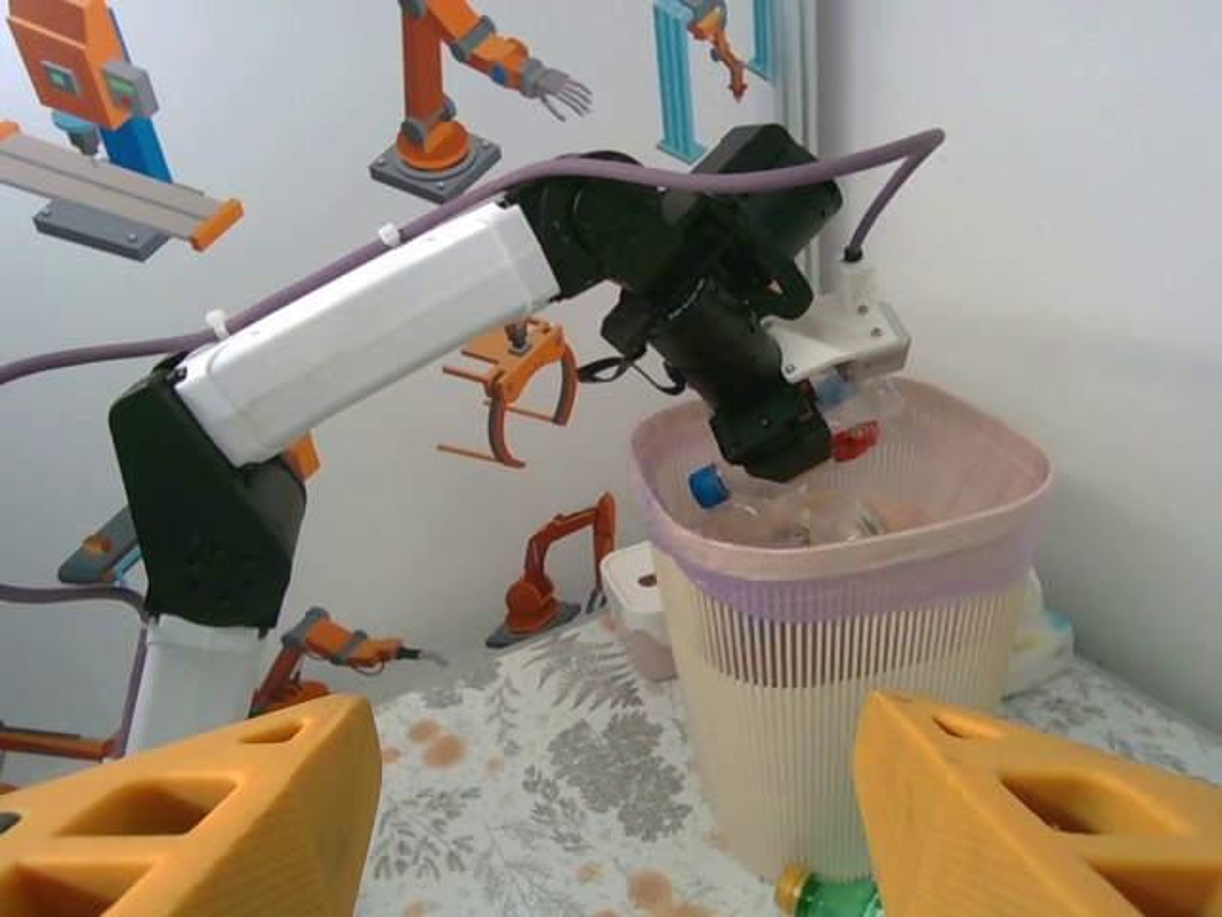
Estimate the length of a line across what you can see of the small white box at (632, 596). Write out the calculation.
Physical span ≈ 14.1 cm
Edge pixels: (623, 549), (650, 679)
Span in pixels = sqrt((650 - 623)^2 + (679 - 549)^2) = 133 px
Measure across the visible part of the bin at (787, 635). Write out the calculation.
Physical span ≈ 21.4 cm
Edge pixels: (674, 650), (1016, 616)
Span in pixels = sqrt((1016 - 674)^2 + (650 - 616)^2) = 344 px
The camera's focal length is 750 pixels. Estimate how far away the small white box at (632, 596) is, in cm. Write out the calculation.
Distance = focal length * physical span / span in pixels = 750 * 14.1 / 133 = 79.5 cm
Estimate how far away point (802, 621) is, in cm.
41.6
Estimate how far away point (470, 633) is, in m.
0.888
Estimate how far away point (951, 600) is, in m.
0.423
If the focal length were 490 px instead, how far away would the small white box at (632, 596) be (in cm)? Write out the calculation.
Distance = focal length * physical span / span in pixels = 490 * 14.1 / 133 = 51.9 cm
